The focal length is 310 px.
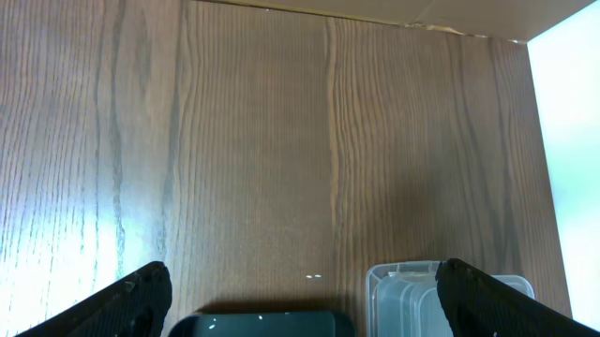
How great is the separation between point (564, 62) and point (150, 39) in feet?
1.90

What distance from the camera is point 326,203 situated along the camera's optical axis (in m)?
0.38

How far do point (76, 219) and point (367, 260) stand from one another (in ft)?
1.08

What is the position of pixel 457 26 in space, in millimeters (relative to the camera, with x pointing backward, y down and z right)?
(-463, -219, 237)

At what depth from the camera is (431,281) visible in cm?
33.1

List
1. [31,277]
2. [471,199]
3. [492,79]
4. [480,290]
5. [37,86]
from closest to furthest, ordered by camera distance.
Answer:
[480,290] < [31,277] < [37,86] < [471,199] < [492,79]

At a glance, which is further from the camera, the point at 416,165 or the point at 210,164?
the point at 416,165

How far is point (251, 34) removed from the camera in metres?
0.40

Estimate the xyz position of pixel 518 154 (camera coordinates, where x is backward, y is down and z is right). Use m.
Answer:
(-0.459, -0.022, 0.330)

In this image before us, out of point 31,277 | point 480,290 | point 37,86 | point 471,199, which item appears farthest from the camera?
point 471,199

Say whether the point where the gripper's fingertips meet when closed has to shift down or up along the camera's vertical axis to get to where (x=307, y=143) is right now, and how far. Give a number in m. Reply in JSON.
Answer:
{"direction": "up", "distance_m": 0.067}

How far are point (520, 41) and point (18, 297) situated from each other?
74.9 cm

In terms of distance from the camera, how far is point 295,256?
361 millimetres

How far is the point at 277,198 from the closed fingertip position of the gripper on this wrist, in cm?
27.5

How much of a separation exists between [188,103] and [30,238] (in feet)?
0.70

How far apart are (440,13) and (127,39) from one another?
421mm

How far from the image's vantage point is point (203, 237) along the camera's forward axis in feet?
1.12

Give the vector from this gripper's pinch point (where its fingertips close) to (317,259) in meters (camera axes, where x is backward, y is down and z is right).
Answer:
(-0.270, 0.075, 0.019)

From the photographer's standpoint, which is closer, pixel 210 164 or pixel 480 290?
pixel 480 290

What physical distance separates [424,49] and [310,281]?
1.219ft

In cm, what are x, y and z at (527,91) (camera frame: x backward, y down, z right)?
(-48.5, -12.6, 36.2)

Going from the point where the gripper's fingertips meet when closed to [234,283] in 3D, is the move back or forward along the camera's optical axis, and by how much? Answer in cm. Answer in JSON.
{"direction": "forward", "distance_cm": 24.5}

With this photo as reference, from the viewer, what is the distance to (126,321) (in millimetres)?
73

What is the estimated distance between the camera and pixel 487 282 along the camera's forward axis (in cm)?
7.5

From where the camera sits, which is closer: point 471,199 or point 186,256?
point 186,256

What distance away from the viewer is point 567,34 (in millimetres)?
442

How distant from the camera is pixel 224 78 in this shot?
1.253ft
